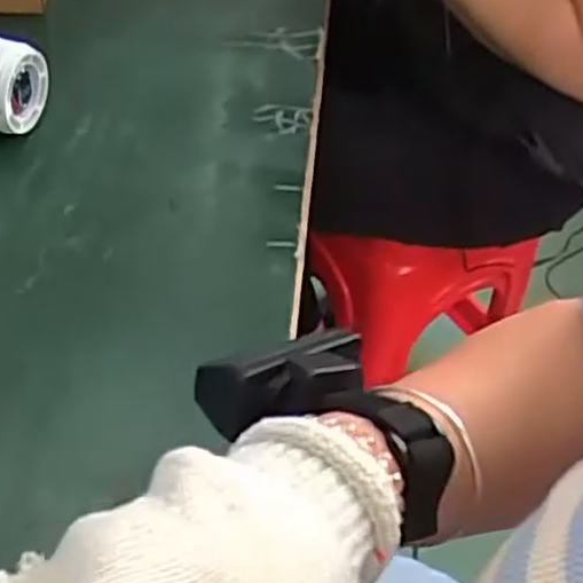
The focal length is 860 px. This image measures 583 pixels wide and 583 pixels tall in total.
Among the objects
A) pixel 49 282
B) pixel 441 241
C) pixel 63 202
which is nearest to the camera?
pixel 49 282

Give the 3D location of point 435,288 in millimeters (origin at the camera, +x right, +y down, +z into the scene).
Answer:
(174, -3, 1092)

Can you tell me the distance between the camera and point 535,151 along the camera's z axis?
909mm

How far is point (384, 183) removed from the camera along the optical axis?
0.952 m

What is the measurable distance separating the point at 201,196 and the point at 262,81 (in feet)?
0.488

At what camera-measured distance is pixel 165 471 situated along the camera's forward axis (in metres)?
0.277

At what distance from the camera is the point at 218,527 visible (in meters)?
0.249

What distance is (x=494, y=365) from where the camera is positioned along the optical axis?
1.223 feet

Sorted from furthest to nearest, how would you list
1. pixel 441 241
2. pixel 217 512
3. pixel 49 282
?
pixel 441 241 > pixel 49 282 > pixel 217 512

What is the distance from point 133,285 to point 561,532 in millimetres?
301

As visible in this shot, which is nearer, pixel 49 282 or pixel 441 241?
pixel 49 282

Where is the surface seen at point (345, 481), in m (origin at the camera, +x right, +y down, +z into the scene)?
(0.017, 0.061, 0.277)

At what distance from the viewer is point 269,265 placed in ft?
1.687

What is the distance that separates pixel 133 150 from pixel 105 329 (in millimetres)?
158

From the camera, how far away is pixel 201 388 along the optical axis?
0.347 metres

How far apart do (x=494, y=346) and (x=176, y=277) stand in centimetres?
19.6

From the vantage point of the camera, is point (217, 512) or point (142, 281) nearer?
point (217, 512)

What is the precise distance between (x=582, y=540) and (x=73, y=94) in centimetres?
47.4

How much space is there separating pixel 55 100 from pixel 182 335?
224 mm

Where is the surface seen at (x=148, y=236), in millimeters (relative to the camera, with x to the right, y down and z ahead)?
(-88, -33, 520)

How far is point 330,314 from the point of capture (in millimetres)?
1113

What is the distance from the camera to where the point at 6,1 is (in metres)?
0.686

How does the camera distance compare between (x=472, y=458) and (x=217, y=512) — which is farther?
(x=472, y=458)
